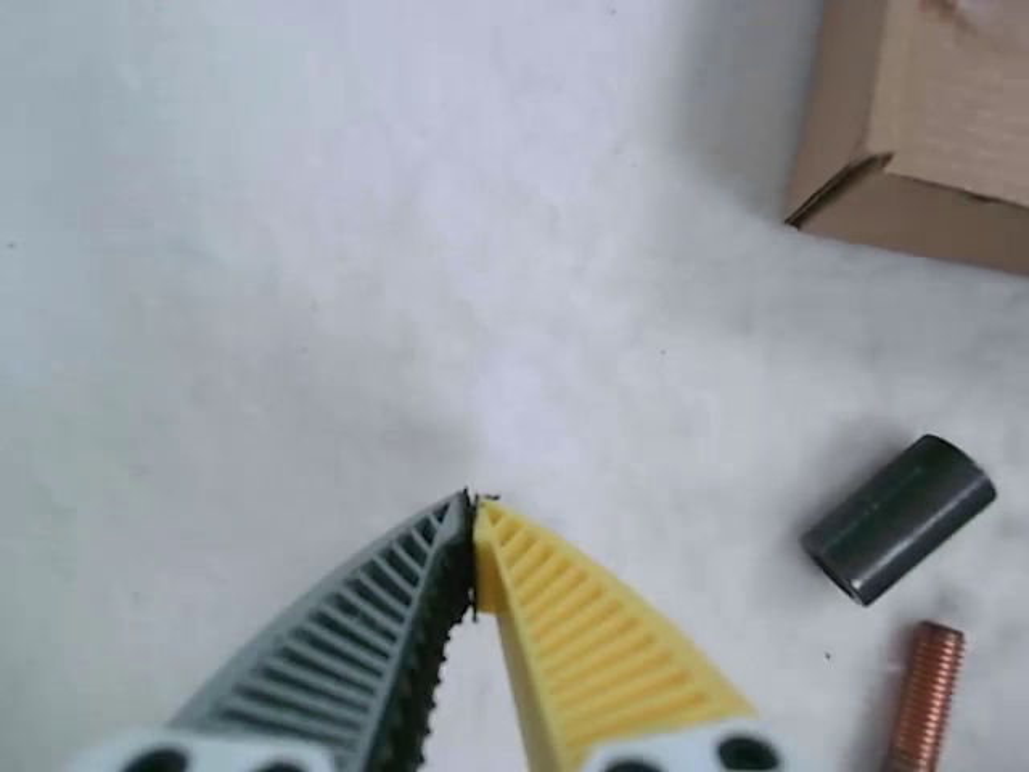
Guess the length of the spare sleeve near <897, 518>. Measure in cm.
Approx. 3.5 centimeters
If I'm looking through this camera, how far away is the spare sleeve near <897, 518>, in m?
Approx. 0.140 meters
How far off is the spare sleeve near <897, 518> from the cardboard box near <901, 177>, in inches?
Approx. 2.5 inches
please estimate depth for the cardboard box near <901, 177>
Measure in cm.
Approx. 11.7 centimeters
